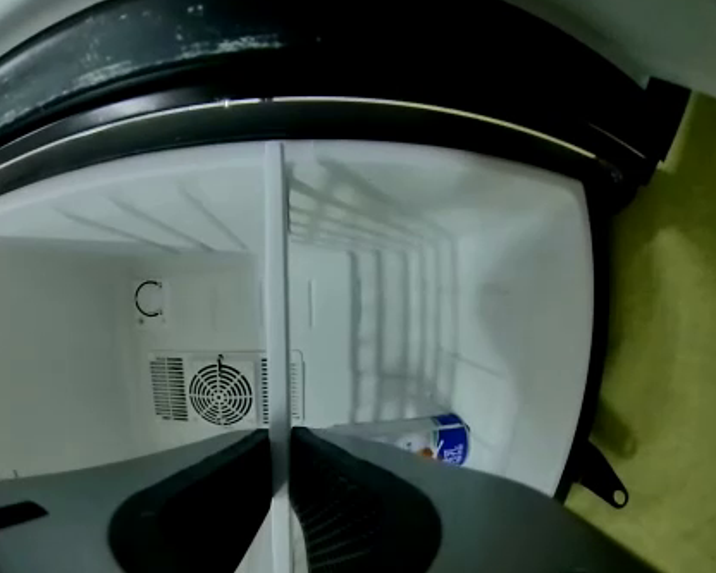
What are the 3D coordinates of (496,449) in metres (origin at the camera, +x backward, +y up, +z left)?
(-0.191, -0.129, -0.120)

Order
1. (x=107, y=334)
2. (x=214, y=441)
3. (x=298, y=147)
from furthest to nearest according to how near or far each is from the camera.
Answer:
(x=107, y=334) > (x=298, y=147) > (x=214, y=441)

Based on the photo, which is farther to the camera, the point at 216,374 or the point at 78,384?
the point at 216,374

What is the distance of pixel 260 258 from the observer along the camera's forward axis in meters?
0.29

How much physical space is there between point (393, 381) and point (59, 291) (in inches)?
14.50

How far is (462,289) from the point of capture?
0.24 meters

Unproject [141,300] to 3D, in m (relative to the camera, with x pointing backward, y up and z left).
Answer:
(-0.247, -0.015, 0.263)

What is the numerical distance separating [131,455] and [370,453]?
369 millimetres

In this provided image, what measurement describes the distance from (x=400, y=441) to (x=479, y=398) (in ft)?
0.26

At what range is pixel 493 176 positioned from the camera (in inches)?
5.36

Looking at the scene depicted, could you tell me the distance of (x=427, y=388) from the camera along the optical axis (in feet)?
0.94

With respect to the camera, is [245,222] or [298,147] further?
[245,222]

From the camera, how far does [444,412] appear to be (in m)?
0.25

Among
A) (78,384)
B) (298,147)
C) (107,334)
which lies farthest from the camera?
(107,334)

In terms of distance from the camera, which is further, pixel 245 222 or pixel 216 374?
pixel 216 374

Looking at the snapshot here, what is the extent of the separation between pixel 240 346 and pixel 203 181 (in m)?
0.22

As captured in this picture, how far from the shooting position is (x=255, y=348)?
28.4 centimetres

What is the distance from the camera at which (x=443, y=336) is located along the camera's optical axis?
0.27m

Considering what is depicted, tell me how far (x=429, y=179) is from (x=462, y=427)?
8.22 inches

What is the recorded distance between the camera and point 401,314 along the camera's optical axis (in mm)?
296

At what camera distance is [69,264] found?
14.7cm

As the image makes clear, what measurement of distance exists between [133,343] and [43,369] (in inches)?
5.08

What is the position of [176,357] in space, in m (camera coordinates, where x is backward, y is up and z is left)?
(-0.259, -0.088, 0.219)
